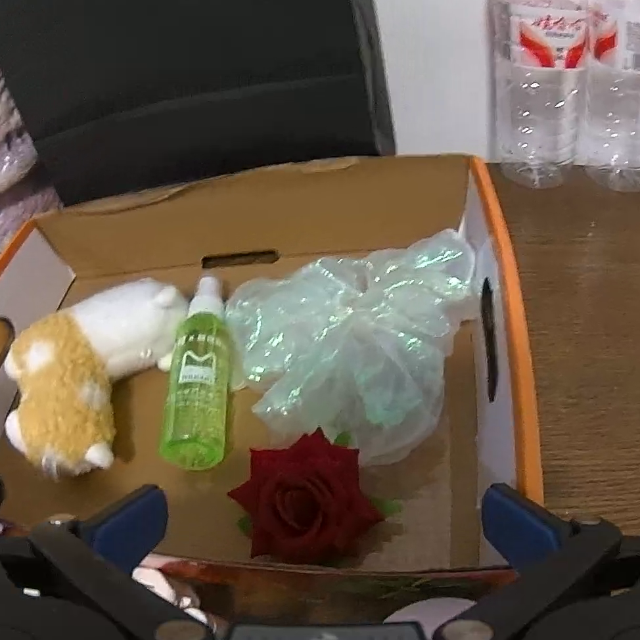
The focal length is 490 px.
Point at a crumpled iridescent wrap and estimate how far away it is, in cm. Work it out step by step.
Location: (359, 341)
Opposite edges: (250, 383), (452, 339)
Span in pixels = √((452 - 250)² + (383 - 339)²) = 207 px
True span ≈ 9.8 cm
Depth = focal length · true span / span in pixels = 490 · 9.8 / 207 = 23.2 cm
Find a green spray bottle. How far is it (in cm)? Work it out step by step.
Location: (198, 387)
Opposite edges: (169, 369), (235, 377)
Span in pixels = √((235 - 169)² + (377 - 369)²) = 66 px
True span ≈ 3.4 cm
Depth = focal length · true span / span in pixels = 490 · 3.4 / 66 = 25.2 cm
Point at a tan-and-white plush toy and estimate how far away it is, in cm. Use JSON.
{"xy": [70, 380], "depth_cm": 23.4}
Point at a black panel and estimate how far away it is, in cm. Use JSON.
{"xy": [175, 32], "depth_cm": 21.8}
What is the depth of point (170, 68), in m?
0.24
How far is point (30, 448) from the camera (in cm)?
21.6
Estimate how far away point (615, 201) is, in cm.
31.7
